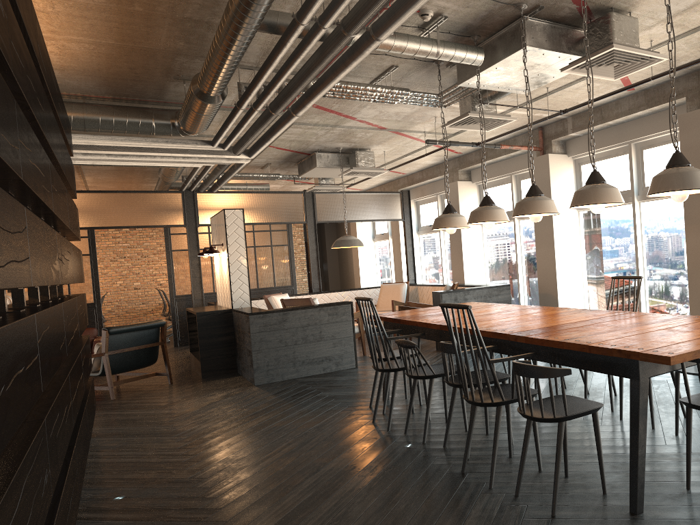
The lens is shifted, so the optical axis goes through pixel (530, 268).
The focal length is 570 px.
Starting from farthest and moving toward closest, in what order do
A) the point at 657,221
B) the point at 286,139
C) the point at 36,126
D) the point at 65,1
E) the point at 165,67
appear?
the point at 286,139 → the point at 657,221 → the point at 165,67 → the point at 65,1 → the point at 36,126

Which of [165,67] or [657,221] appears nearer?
[165,67]

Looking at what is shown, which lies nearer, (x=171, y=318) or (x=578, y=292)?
(x=578, y=292)

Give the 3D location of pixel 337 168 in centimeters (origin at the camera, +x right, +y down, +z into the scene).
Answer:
(-315, -162, 925)

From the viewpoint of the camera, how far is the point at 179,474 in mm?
3735

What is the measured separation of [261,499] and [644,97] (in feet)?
18.5

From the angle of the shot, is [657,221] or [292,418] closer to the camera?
[292,418]

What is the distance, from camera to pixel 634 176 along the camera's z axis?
747 centimetres

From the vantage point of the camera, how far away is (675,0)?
428 centimetres

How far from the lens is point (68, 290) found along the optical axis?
9.53m

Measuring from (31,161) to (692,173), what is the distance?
2.96 meters

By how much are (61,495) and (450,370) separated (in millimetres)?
1989

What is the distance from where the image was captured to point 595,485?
10.2 ft

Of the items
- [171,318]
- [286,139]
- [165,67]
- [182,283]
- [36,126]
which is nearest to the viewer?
[36,126]

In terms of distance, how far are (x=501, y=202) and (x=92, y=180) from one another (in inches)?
286

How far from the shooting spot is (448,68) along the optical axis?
17.9 ft

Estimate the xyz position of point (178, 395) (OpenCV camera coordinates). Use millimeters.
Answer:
(-3821, 1384, 6187)

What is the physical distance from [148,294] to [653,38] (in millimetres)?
13231

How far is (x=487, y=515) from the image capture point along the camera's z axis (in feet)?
9.30

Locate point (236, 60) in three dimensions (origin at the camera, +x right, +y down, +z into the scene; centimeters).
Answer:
(-209, -148, 404)

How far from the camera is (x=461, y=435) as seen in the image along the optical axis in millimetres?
4126

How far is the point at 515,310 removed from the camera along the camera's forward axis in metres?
4.94

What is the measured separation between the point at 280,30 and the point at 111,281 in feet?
40.1
